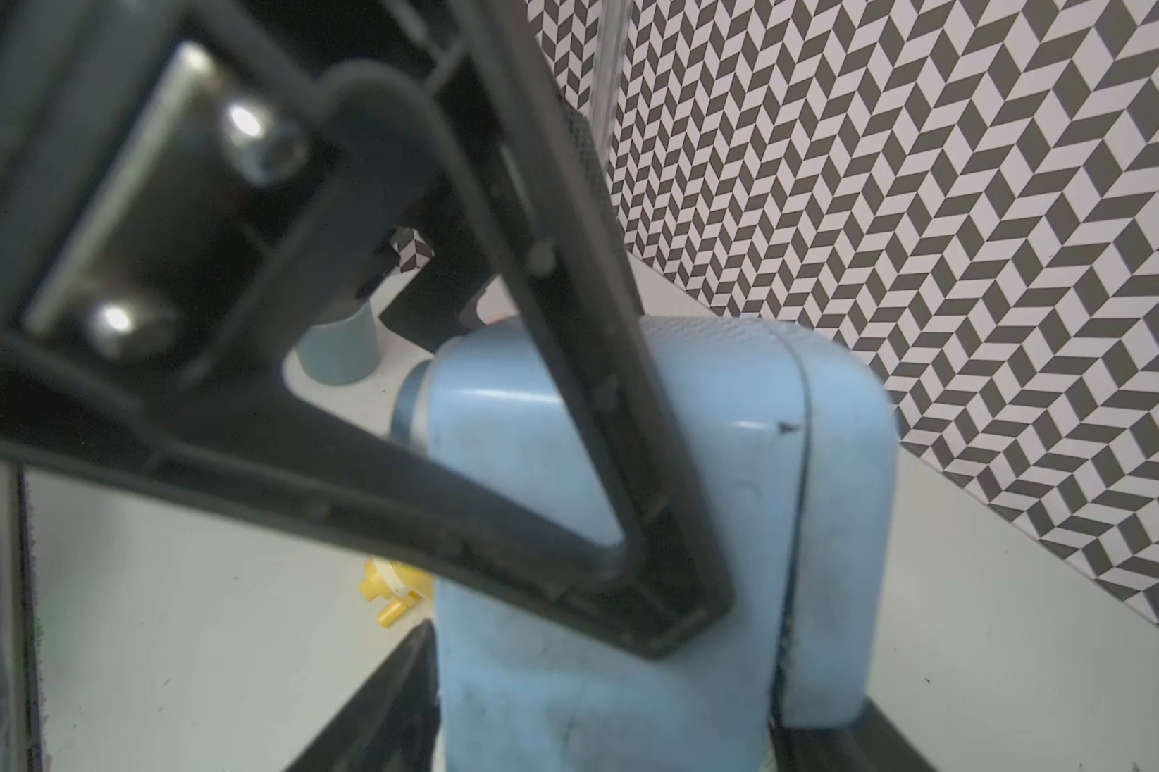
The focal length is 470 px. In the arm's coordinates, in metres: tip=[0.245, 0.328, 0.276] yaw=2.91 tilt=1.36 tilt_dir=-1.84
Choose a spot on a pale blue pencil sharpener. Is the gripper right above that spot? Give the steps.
Pale blue pencil sharpener: pixel (784, 418)
Where the gripper would land: below the image
Offset right in the image: about 0.011 m
Offset up in the image: about -0.003 m
Image right, in the arm's axes = (cos(yaw), sin(yaw)) = (cos(2.91), sin(2.91)) = (-0.973, 0.230)
Image up, in the arm's axes = (-sin(yaw), cos(yaw)) = (-0.230, -0.973)
Move = offset right * image right + offset up * image up = 0.011 * (-0.973, 0.230) + (-0.003) * (-0.230, -0.973) = (-0.010, 0.005) m
New position = tip + move = (0.245, 0.328) + (-0.010, 0.005) = (0.235, 0.333) m
Length of the move = sqrt((-0.010)^2 + 0.005^2) = 0.011 m
Lined up (within 0.02 m)? 0.011 < 0.02, so yes
